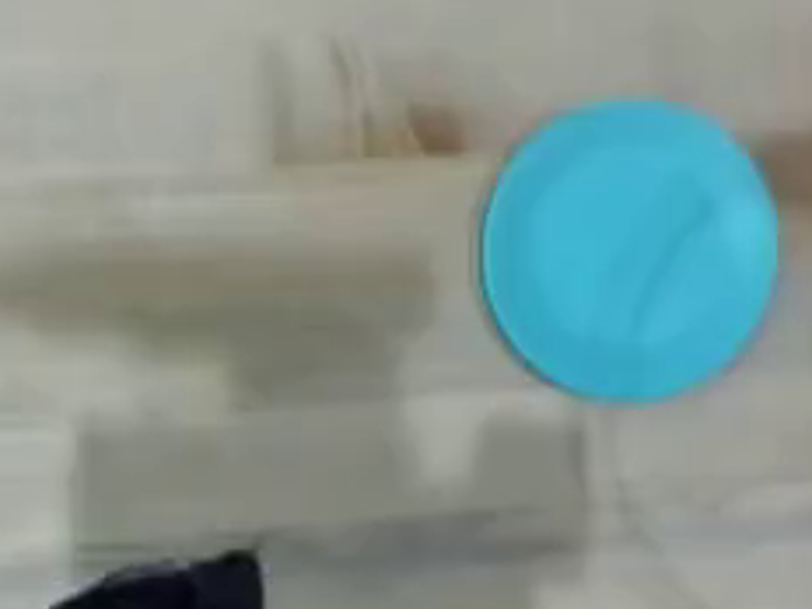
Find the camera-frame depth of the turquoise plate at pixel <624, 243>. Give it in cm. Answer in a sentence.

The camera sees the turquoise plate at pixel <624, 243> at a depth of 48.8 cm.

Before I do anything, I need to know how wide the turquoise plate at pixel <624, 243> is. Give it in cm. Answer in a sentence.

In reality, the turquoise plate at pixel <624, 243> is 11.7 cm wide.

